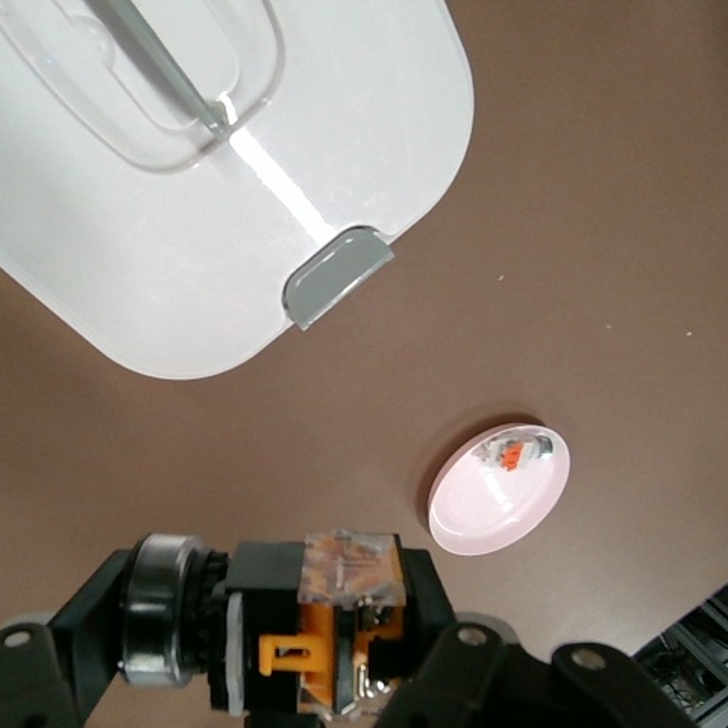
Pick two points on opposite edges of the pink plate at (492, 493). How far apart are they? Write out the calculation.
Actual size ≈ 18.1 cm
Edge pixels: (440, 544), (552, 432)
Size in pixels = √((552 − 440)² + (544 − 432)²) = 158 px
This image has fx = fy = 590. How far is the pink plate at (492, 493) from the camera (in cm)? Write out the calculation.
Distance from the camera = focal length × actual size / size in pixels = 590 × 18.1 / 158 = 67.6 cm
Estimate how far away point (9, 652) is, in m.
0.108
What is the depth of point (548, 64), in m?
0.464
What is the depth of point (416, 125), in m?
0.291
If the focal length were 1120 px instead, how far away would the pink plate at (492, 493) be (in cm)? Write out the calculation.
Distance from the camera = focal length × actual size / size in pixels = 1120 × 18.1 / 158 = 128.3 cm
